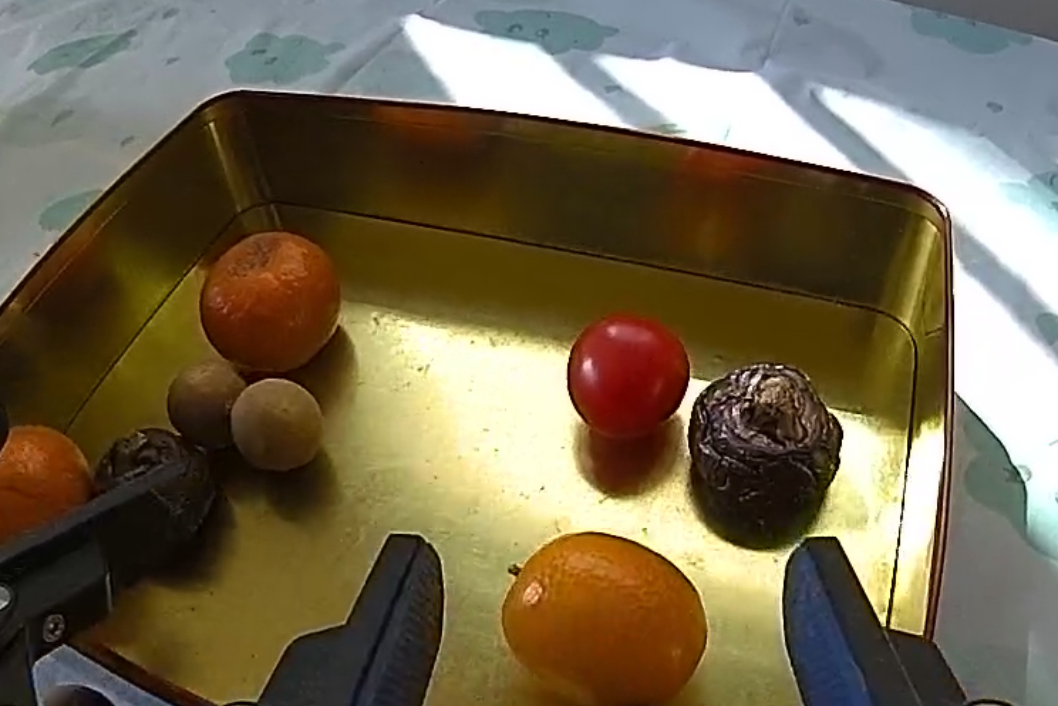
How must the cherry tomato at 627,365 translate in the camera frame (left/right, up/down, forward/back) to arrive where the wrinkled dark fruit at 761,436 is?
1.2 inches to the right / 0.6 inches down / 0.5 inches back
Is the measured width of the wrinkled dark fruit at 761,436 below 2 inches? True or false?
true
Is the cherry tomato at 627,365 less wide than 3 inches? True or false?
true
